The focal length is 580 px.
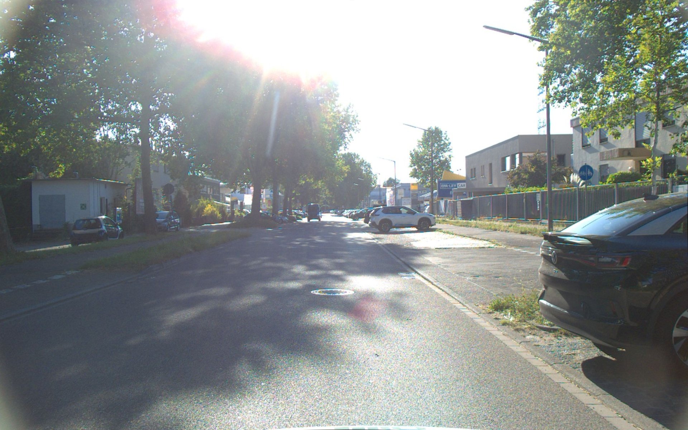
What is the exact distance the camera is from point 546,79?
23.9 metres

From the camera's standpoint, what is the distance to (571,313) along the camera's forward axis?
5740 millimetres

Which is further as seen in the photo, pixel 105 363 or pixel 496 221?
pixel 496 221

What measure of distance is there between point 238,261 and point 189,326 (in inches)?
423

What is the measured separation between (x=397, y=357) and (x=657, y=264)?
107 inches

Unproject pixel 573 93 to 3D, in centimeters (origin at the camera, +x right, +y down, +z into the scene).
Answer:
(870, -438, 2251)

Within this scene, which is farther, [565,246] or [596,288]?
[565,246]

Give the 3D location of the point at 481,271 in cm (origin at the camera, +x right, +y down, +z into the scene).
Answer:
(332, 143, 1456)

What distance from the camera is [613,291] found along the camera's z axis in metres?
5.29

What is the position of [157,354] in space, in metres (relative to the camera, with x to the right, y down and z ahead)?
(-2.14, 1.52, 6.44)

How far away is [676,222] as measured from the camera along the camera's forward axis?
212 inches

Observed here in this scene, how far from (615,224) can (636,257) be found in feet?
1.17

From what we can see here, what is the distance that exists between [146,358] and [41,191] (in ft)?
127

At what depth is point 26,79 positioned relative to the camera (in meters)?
23.0

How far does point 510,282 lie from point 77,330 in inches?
323

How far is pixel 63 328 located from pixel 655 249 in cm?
764

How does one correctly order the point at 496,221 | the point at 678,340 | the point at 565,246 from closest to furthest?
the point at 678,340 < the point at 565,246 < the point at 496,221

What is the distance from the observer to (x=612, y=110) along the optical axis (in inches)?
1019

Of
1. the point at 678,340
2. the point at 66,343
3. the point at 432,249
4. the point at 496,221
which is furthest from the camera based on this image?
the point at 496,221

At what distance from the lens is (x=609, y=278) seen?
5287 mm

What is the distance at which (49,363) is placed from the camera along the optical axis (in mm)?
6254

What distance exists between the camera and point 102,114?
105ft

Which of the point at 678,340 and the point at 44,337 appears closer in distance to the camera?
the point at 678,340
